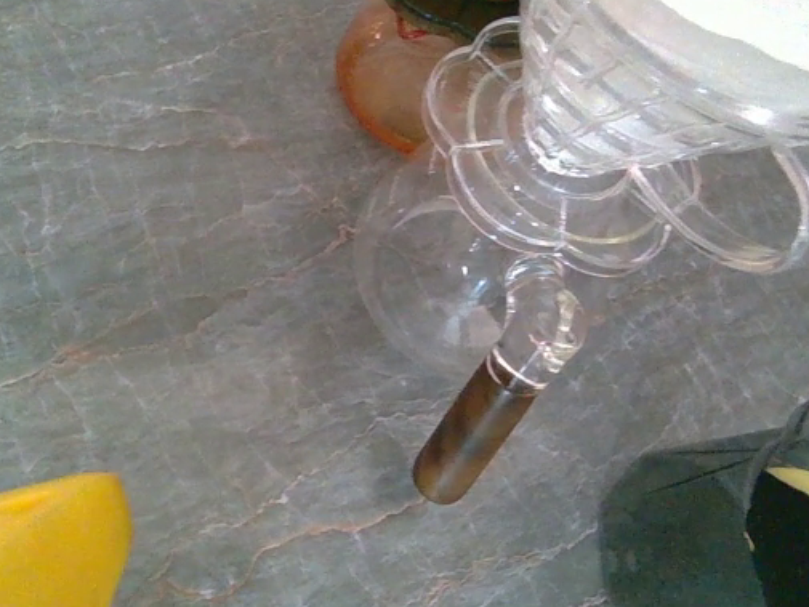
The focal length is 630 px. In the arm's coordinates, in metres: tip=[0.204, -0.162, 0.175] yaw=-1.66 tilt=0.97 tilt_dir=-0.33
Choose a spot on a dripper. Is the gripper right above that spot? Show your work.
Dripper: at (612, 95)
Where the gripper would land: (293, 558)
Error right in the picture ≈ 0.037 m
Error up in the picture ≈ 0.083 m
Picture right, in the arm's axes = (cos(yaw), sin(yaw)) = (cos(-1.66), sin(-1.66)) = (-0.089, -0.996)
Picture up, in the arm's axes = (-sin(yaw), cos(yaw)) = (0.996, -0.089)
Move = error right * picture right + error up * picture up = 0.037 * (-0.089, -0.996) + 0.083 * (0.996, -0.089) = (0.079, -0.044) m
Target = tip + move = (0.204, -0.162) + (0.079, -0.044) = (0.283, -0.206) m
Length of the move = sqrt(0.079^2 + (-0.044)^2) = 0.090 m
Lined up (within 0.02 m)? 0.090 >= 0.02, so no
